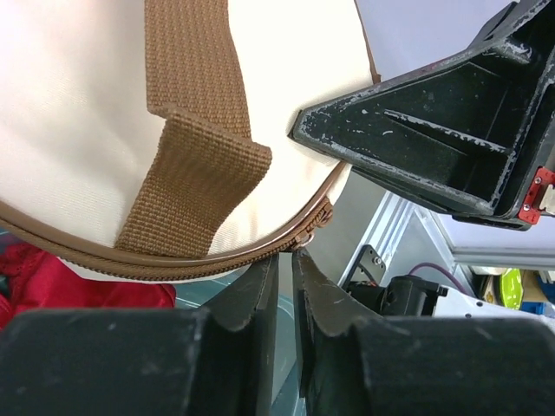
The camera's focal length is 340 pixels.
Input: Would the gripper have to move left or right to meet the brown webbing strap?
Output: Left.
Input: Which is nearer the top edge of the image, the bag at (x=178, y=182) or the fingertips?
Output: The bag at (x=178, y=182).
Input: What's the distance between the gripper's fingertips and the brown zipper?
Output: 7.4 centimetres.
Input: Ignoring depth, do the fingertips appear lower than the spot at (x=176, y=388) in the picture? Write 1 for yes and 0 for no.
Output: 0.
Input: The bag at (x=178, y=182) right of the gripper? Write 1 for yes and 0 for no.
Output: 0
